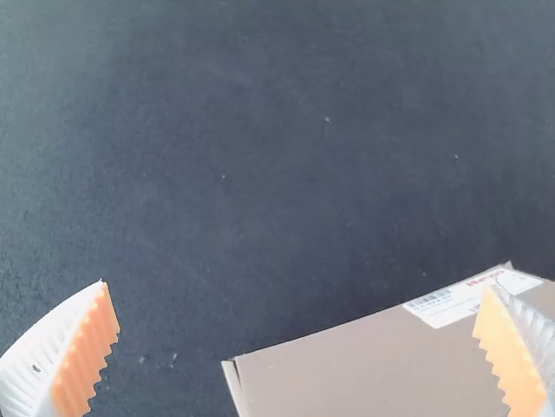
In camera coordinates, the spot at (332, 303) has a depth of 34.6 cm.
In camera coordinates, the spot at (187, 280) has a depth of 34.9 cm.
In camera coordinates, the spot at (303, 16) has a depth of 50.0 cm.
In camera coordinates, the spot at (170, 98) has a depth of 43.3 cm.
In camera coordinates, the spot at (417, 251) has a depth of 36.9 cm.
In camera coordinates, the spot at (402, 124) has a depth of 43.0 cm.
